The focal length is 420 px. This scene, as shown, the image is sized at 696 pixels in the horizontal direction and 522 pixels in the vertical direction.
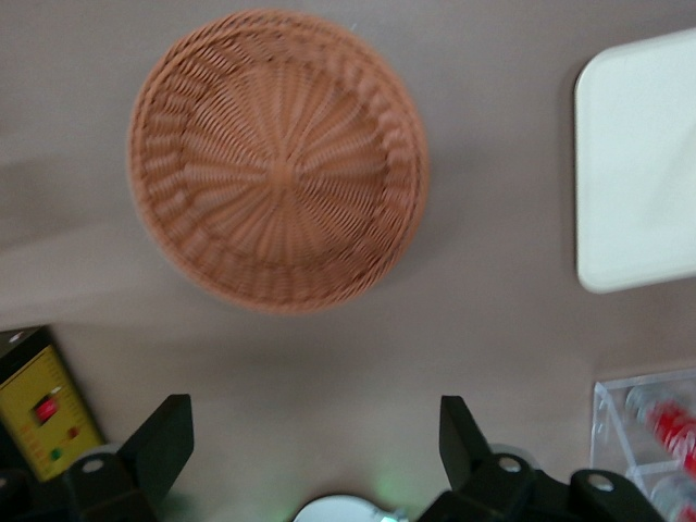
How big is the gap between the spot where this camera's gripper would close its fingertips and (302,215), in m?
0.330

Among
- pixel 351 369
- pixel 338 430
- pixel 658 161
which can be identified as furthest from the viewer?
pixel 338 430

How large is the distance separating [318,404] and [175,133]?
15.31 inches

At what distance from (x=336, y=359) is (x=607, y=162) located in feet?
1.296

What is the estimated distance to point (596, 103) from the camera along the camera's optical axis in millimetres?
435

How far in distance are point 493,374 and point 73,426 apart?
560mm

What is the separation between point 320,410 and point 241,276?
0.778ft

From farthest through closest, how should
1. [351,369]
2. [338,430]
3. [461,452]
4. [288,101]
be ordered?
[338,430], [351,369], [288,101], [461,452]

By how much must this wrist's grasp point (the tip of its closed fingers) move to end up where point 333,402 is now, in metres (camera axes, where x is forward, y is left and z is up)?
(0.425, 0.013, -0.138)

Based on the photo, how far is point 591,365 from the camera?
564 mm

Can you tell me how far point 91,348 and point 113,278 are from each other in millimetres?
113

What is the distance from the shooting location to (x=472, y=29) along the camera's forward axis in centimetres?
41.0

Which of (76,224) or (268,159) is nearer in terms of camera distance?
(268,159)

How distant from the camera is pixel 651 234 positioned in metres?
0.491

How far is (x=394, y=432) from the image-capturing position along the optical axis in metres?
0.608

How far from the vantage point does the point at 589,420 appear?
1.969 feet

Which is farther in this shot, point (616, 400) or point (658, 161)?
point (616, 400)

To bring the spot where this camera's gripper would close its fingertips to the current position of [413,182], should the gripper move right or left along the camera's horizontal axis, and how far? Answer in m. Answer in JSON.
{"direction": "right", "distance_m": 0.073}

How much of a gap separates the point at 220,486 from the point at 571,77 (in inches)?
28.39

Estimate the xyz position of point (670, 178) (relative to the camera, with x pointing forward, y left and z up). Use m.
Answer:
(0.466, -0.355, 0.098)

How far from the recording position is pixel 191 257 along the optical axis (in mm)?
457

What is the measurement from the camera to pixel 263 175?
455 mm

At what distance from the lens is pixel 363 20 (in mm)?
406

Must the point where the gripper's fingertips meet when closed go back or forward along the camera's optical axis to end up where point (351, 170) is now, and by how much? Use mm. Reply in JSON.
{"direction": "forward", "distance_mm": 286}

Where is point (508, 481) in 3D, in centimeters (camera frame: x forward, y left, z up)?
(9.7, -3.7, -5.0)

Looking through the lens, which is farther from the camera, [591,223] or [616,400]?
[616,400]

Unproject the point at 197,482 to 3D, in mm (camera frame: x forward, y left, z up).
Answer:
(649, 238, -334)
